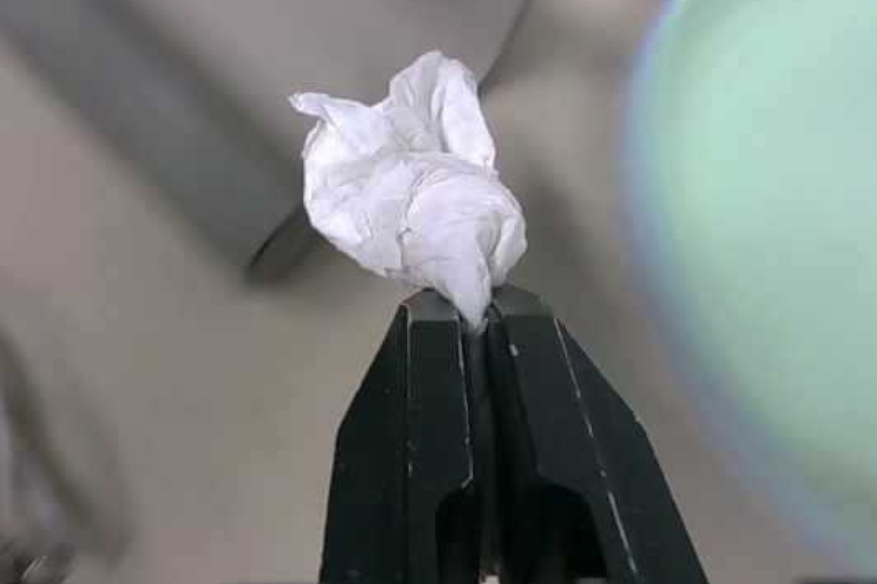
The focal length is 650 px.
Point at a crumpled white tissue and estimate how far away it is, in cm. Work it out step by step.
Location: (412, 192)
Edge pixels: (319, 232), (498, 175)
Span in the image = √((498 − 319)² + (232 − 175)²) = 188 px
Physical span ≈ 3.0 cm
Distance = focal length × physical span / span in the image = 650 × 3.0 / 188 = 10.4 cm
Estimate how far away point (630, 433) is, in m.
0.067
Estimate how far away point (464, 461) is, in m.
0.062
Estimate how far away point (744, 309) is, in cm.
15.8
